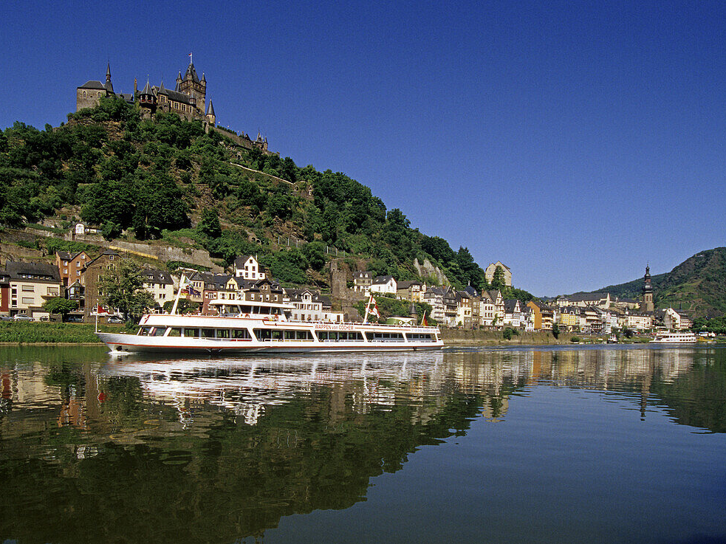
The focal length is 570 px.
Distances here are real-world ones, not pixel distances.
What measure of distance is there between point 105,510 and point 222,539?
2554 mm

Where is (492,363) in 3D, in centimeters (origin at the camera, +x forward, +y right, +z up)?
(5035, 1154, -819)

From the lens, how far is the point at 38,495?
10991 mm

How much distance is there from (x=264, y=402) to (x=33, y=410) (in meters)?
8.08

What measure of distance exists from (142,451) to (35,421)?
5710mm

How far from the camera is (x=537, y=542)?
31.6 ft

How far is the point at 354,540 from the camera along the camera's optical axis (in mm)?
9516

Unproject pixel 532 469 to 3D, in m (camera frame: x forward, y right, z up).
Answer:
(13.91, 4.19, -4.89)

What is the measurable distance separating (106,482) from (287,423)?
7.28 metres

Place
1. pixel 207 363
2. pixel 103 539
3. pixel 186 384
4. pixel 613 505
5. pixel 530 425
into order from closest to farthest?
pixel 103 539 → pixel 613 505 → pixel 530 425 → pixel 186 384 → pixel 207 363

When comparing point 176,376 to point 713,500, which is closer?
point 713,500

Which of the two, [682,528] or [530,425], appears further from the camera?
[530,425]

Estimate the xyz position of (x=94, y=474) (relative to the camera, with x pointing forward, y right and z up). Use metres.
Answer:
(12.32, -5.84, -4.40)

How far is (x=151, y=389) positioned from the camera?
26.1m

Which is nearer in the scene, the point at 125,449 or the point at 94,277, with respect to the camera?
the point at 125,449

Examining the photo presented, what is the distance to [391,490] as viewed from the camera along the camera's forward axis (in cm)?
1198

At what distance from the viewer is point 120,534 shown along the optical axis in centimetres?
938

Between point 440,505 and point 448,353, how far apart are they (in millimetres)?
59041

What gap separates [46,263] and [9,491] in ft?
238

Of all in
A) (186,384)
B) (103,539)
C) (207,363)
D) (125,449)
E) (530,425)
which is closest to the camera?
(103,539)

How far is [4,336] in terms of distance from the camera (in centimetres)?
5290

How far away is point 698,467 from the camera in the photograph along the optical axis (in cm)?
1460

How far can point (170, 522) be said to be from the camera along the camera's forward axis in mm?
9883
